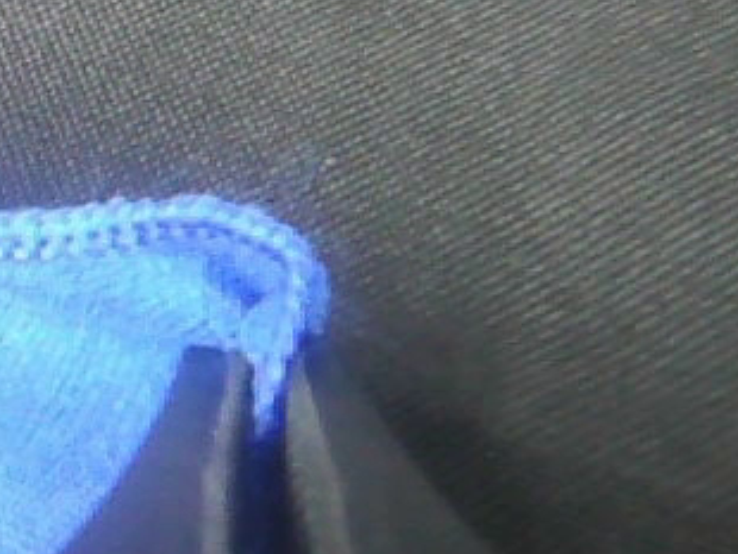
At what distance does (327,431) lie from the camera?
98mm

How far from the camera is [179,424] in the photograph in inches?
3.88

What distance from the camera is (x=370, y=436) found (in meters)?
0.100

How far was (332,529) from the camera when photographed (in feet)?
0.279
